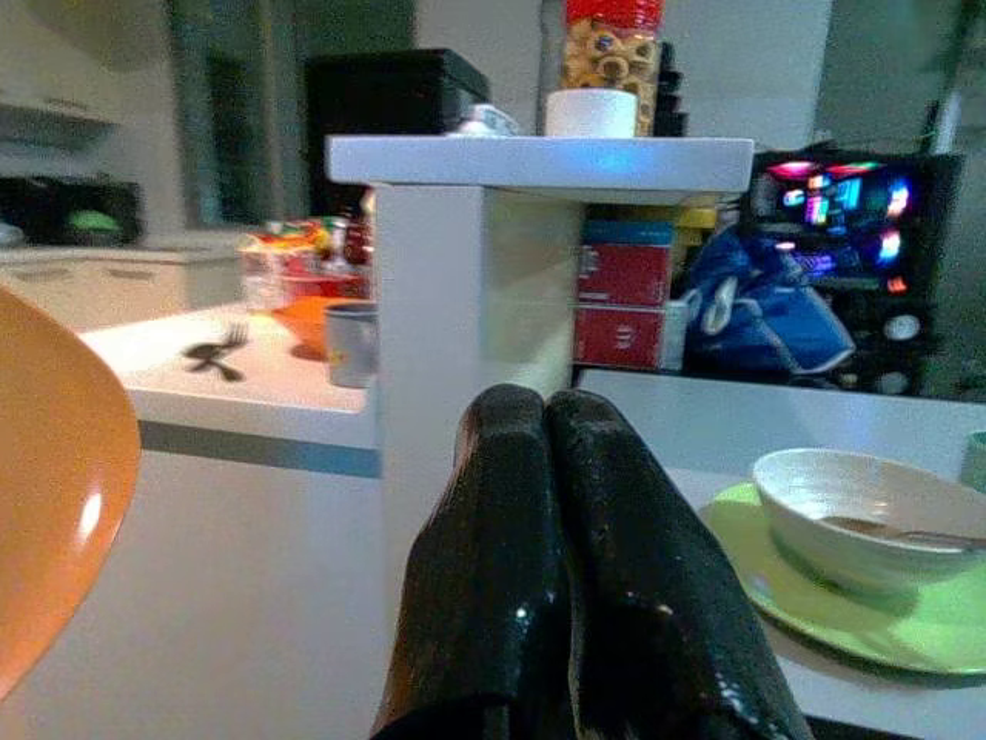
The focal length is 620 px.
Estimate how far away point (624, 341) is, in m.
1.01
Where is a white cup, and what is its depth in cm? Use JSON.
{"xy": [589, 113], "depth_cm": 51.6}
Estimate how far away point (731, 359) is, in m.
1.01
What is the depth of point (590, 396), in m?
0.09
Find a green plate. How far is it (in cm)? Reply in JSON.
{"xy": [863, 609], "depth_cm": 39.3}
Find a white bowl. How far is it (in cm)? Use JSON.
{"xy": [863, 511], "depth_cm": 46.3}
